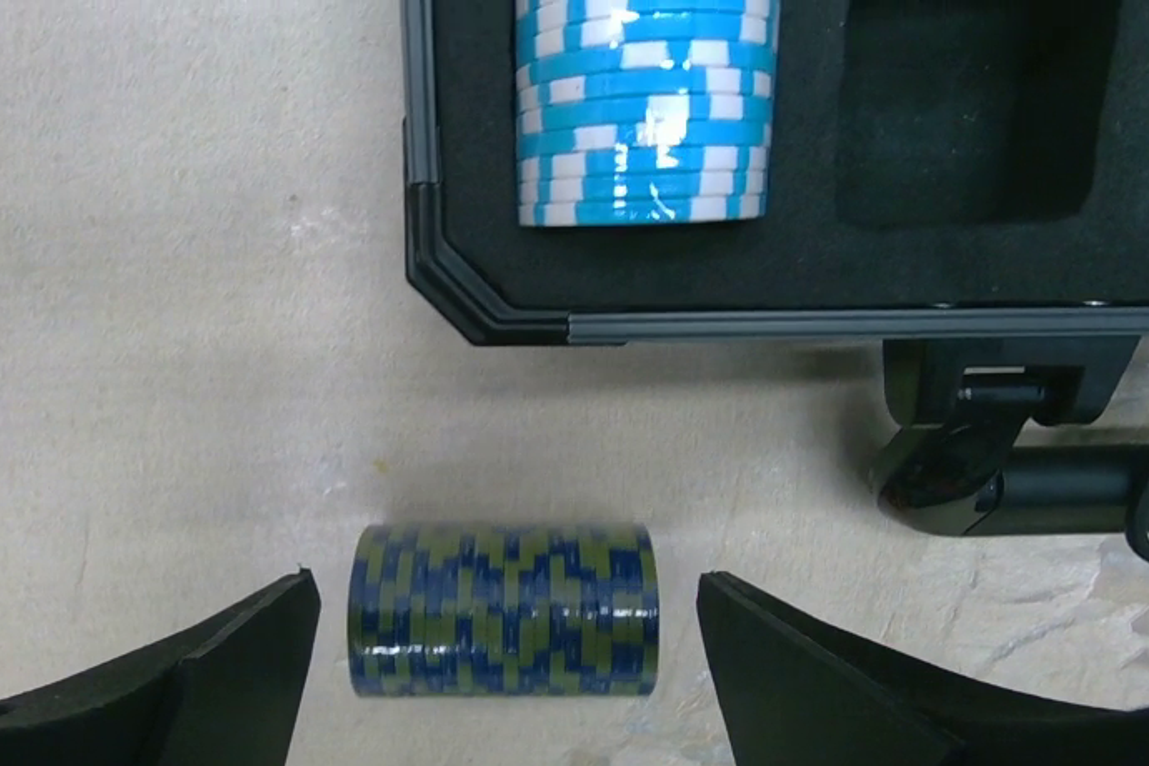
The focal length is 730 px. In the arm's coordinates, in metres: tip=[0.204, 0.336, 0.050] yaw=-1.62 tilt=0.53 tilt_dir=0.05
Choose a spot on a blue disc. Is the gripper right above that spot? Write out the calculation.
Blue disc: at (640, 54)
Where the gripper would land: (509, 572)
Error right in the image ~ 0.020 m
Error up in the image ~ 0.091 m
Image right, in the arm's axes = (cos(yaw), sin(yaw)) = (cos(-1.62), sin(-1.62)) = (-0.049, -0.999)
Image up, in the arm's axes = (-sin(yaw), cos(yaw)) = (0.999, -0.049)
Move = error right * image right + error up * image up = 0.020 * (-0.049, -0.999) + 0.091 * (0.999, -0.049) = (0.090, -0.024) m
Goal = tip + move = (0.204, 0.336) + (0.090, -0.024) = (0.294, 0.312) m
Distance to move = sqrt(0.090**2 + (-0.024)**2) = 0.093 m
Lined up (within 0.02 m)? 0.093 >= 0.02, so no
